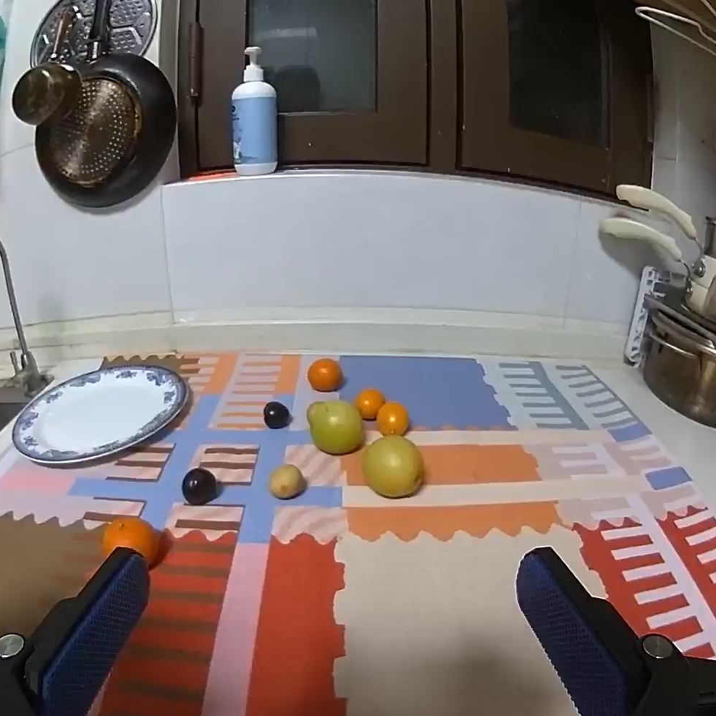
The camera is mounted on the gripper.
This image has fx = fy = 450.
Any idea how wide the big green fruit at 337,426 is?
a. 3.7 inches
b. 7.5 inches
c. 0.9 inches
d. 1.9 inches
d
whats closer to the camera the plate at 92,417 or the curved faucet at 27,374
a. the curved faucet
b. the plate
b
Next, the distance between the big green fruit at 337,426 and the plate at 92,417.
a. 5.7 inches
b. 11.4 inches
b
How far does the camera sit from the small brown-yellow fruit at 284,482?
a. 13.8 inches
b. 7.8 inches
a
